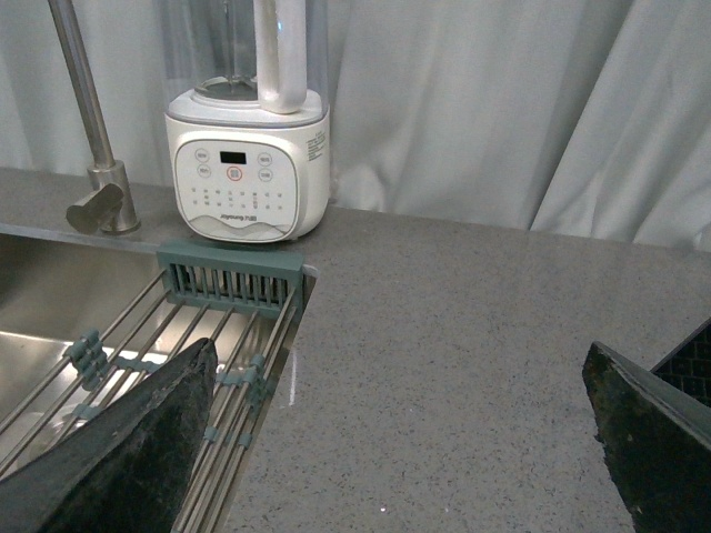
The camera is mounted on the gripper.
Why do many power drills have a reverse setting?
It lets them back out screws or free a stuck drill bit.

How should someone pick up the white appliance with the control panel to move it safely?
Unplug it first, then lift it from the base with both hands and keep it upright.

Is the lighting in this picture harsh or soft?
The lighting is mostly soft and even, with a few small bright reflections on the shiny surfaces.

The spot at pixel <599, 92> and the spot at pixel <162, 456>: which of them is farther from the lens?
the spot at pixel <599, 92>

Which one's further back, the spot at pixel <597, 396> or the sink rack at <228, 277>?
the sink rack at <228, 277>

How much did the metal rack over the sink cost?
The photo can't tell me its price.

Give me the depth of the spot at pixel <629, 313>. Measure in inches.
roughly 20.8 in

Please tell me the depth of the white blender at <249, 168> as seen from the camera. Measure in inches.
roughly 20.4 in

